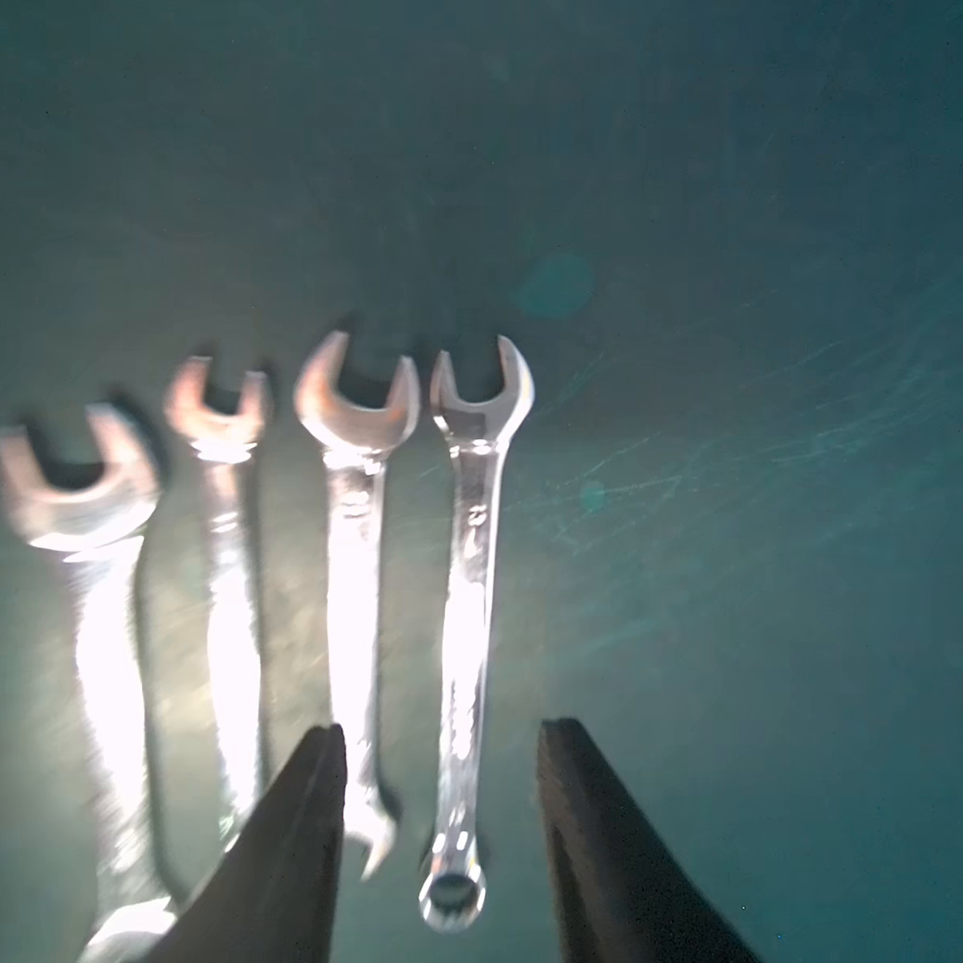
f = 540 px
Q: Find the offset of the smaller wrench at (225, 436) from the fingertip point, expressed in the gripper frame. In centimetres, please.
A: 5.4 centimetres to the left, 3.7 centimetres up and 5.8 centimetres forward in the hand's frame.
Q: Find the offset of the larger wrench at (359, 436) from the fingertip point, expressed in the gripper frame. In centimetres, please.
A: 2.2 centimetres to the left, 3.6 centimetres up and 6.1 centimetres forward in the hand's frame.
